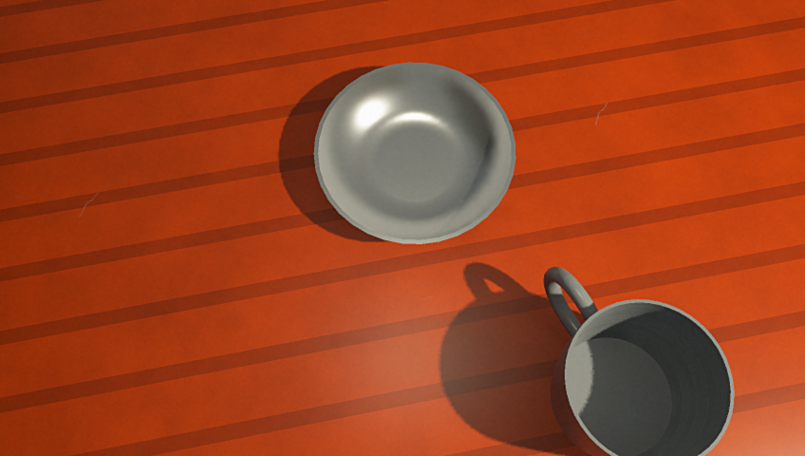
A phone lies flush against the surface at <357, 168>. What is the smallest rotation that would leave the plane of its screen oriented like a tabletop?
about 23°

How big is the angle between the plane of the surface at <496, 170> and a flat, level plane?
about 48°

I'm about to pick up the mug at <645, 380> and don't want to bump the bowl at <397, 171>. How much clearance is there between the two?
about 2.2 inches

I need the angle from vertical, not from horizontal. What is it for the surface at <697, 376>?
about 5°

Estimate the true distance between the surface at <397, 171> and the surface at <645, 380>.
about 8.7 inches

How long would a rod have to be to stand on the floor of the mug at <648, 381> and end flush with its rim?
about 2.9 inches

